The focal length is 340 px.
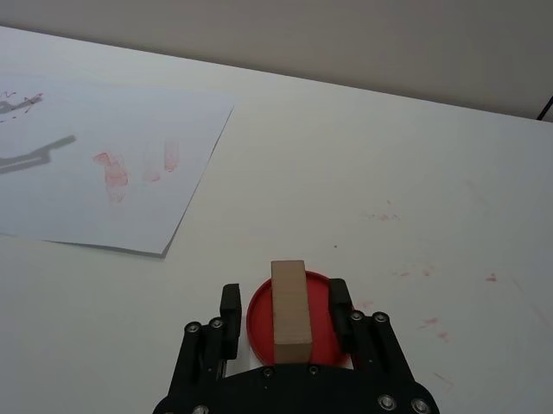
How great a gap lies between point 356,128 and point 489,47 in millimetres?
152

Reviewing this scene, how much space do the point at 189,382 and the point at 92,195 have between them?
20.2 centimetres

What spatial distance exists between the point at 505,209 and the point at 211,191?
9.44 inches

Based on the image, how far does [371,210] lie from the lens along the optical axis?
0.268m

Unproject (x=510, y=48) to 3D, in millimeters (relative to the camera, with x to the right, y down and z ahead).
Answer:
(225, -154, 326)

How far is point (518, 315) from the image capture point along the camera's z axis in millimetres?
213

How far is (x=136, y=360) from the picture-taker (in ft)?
0.610

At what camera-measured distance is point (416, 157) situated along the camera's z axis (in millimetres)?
309

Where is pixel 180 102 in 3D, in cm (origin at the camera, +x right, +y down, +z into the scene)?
(-10.2, -10.9, 35.1)

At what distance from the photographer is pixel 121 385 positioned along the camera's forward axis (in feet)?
0.581

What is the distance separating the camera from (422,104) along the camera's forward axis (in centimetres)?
36.1

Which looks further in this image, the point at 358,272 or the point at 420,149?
the point at 420,149

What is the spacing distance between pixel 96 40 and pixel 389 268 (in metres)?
0.446

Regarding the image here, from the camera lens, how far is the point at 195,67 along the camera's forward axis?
39.5cm

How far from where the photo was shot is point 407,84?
1.236 ft

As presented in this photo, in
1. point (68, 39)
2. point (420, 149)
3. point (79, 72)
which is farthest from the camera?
point (68, 39)

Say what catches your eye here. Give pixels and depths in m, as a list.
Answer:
- white table (371, 172): 0.296 m
- small wood-coloured block stamp (289, 322): 0.152 m

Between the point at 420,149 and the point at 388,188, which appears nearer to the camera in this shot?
the point at 388,188
